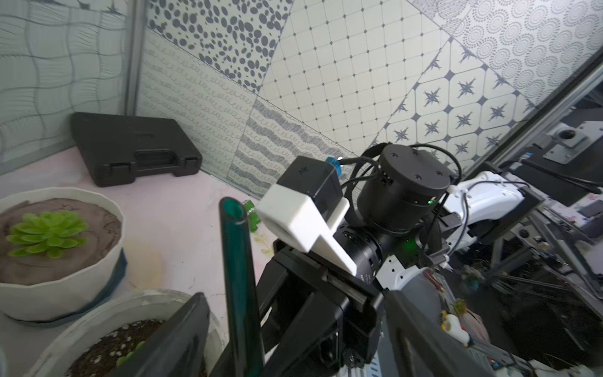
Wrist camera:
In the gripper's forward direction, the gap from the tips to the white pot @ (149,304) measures 10.0 cm.
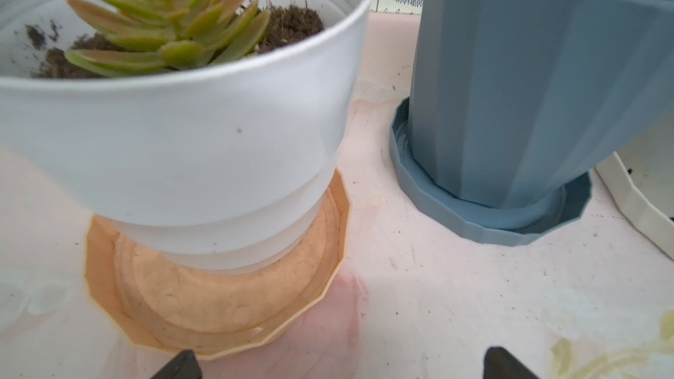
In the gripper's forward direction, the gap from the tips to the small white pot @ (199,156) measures 0.6 cm.
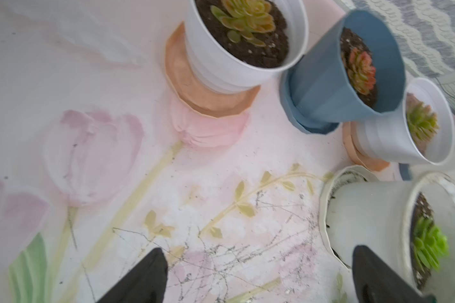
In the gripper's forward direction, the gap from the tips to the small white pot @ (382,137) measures 24.2 cm.
